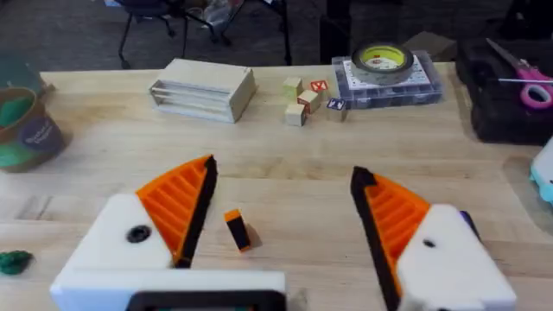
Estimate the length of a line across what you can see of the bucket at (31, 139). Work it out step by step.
Physical span ≈ 13.8 cm
Edge pixels: (31, 91), (31, 168)
Span in pixels = 168 - 91 = 77 px
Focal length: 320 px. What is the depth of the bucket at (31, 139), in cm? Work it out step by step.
Distance from the camera = focal length * physical span / span in pixels = 320 * 13.8 / 77 = 57.4 cm
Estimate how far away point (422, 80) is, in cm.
58.4
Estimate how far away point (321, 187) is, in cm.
49.2
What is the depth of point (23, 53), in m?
2.732
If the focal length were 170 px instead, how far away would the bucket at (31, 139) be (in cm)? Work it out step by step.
Distance from the camera = focal length * physical span / span in pixels = 170 * 13.8 / 77 = 30.5 cm
